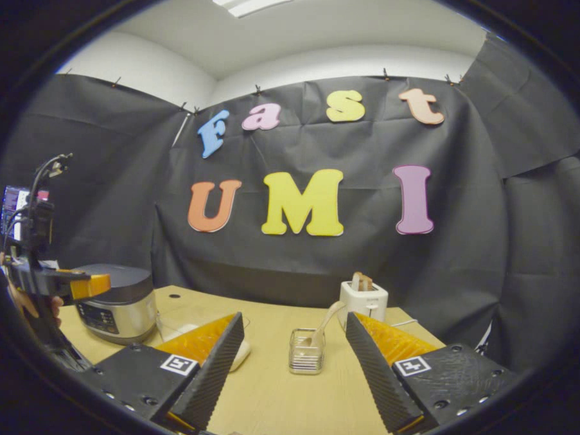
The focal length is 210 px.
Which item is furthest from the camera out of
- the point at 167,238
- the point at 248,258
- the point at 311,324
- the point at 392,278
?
the point at 167,238

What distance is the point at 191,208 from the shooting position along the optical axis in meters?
1.070

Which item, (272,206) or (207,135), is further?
(207,135)

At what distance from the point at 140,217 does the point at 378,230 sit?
1195mm

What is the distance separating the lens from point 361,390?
0.806 ft

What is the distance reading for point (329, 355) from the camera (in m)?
0.409

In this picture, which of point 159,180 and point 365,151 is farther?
point 159,180

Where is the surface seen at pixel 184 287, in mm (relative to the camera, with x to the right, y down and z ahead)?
(-585, 420, 998)

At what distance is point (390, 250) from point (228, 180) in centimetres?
83.7

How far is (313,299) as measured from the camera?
2.576 ft

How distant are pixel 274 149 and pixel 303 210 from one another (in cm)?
38.7

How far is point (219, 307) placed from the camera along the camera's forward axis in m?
0.737

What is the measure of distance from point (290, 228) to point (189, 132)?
3.509 ft

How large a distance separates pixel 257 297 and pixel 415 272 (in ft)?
2.196

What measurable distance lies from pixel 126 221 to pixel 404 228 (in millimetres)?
1334

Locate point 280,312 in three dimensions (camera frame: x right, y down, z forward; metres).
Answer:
(-0.038, 0.410, 0.735)

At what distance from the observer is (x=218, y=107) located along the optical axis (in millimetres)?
1262

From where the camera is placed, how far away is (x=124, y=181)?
0.943 meters

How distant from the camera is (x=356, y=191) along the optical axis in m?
0.801

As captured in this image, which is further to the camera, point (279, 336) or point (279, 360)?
point (279, 336)

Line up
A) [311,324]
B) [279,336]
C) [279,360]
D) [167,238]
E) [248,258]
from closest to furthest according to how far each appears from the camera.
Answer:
[279,360] → [279,336] → [311,324] → [248,258] → [167,238]

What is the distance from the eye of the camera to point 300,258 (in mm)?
828

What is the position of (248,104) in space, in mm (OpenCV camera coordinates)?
(-260, -829, 1158)
